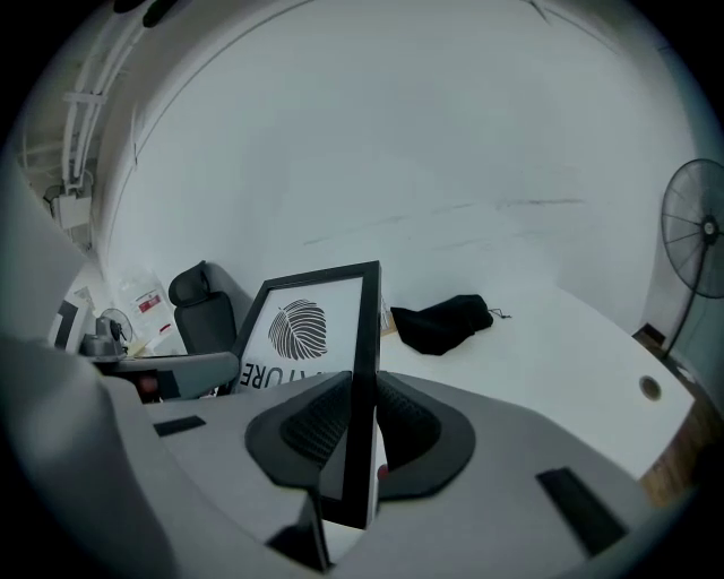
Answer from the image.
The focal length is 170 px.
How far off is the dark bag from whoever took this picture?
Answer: around 16.4 in
